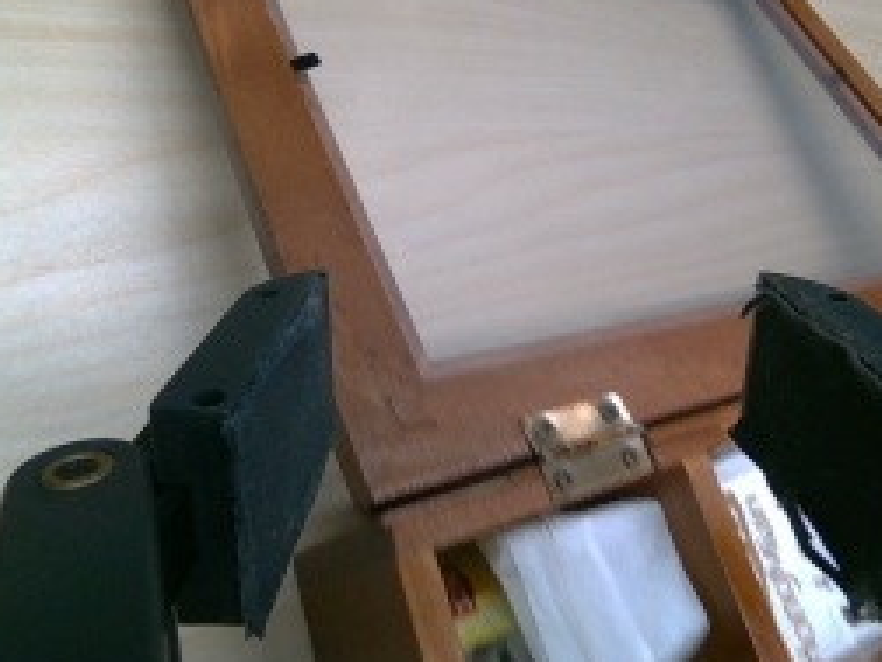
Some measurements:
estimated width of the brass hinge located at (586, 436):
1.6 cm.
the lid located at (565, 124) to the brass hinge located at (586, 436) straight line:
13.6 cm.
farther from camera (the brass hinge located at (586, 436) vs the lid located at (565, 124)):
The lid.
